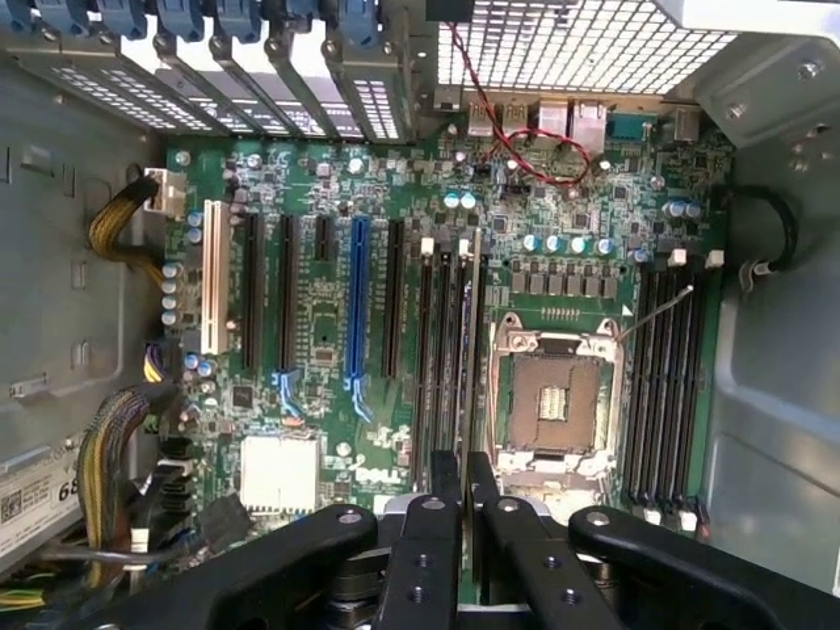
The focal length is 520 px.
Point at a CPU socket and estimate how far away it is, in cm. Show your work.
Pixel: (550, 402)
Opposite edges: (489, 415), (617, 422)
Apparent size = √((617 - 489)² + (422 - 415)²) = 128 px
Actual size ≈ 7.5 cm
Distance = focal length · actual size / apparent size = 520 · 7.5 / 128 = 30.5 cm
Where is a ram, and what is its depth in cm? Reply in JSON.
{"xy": [470, 343], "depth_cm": 29.6}
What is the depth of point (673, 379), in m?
0.29
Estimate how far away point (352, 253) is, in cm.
28.9
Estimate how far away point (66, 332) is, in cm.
23.5
